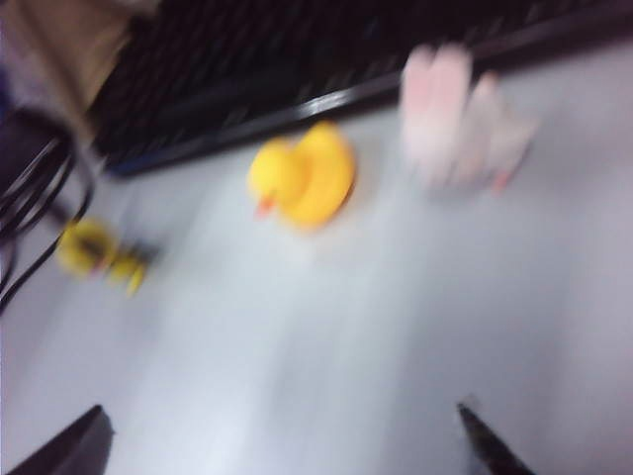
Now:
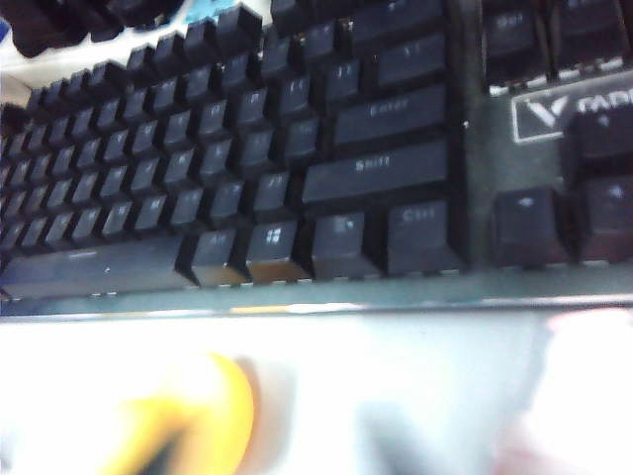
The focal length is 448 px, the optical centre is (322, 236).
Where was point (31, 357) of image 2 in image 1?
[170, 191]
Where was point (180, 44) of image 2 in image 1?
out of view
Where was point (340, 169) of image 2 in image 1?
out of view
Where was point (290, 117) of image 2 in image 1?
out of view
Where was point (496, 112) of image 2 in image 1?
out of view
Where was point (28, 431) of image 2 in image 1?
[175, 233]
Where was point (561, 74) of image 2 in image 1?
out of view
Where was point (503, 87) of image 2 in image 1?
out of view
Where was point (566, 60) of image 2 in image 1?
out of view
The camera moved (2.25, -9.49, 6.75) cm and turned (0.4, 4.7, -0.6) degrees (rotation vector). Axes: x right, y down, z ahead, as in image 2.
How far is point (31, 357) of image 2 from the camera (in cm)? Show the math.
Match in image 1: (170, 191)
Lens distortion: small
With the camera's turn undone = (170, 191) rotated by (-0.4, -4.7, 0.6) degrees = (128, 191)
Disparity in y = 191 - 357 = -166 px
Pixels from centre = 191 - 236 = -45 px
Depth = (focal length * move down - pixels from centre * move ahead) / disparity = (448 * (-9.49) - (-45) * 6.75) / (-166) = (-4251.52 - (-303.75)) / (-166) = -3947.77 / (-166) = 23.8 cm
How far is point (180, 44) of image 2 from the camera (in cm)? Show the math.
Match in image 1: out of view, so can't triangulate
Depth by eye ≈ 21.5 cm
